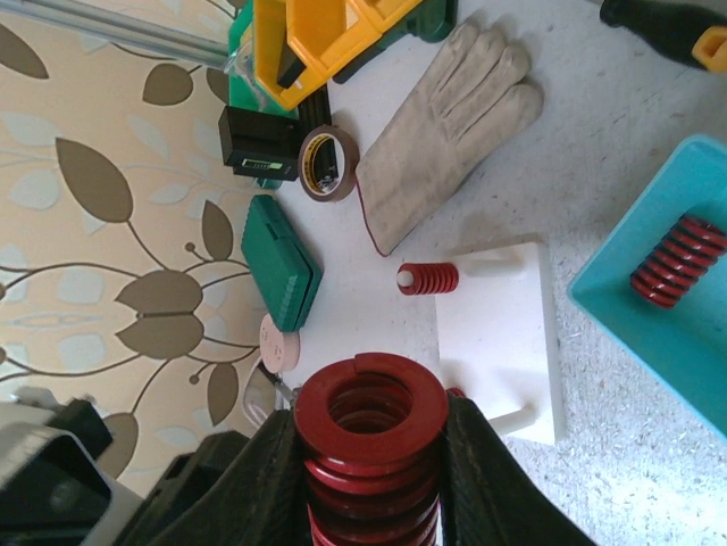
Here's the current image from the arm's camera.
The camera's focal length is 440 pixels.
The range from the camera to the surface at [245, 286] is 82.1cm.
The surface at [267, 233] appears at a camera distance of 69.4cm.
The surface at [227, 325] has a depth from the camera of 80.1cm.
Relative to the camera, the surface at [210, 362] sits at a depth of 78.2cm.
Along the camera's viewing axis, the surface at [303, 225] is 69.4cm out.
For the surface at [60, 299] versus the surface at [656, 198], closer to the camera is the surface at [656, 198].
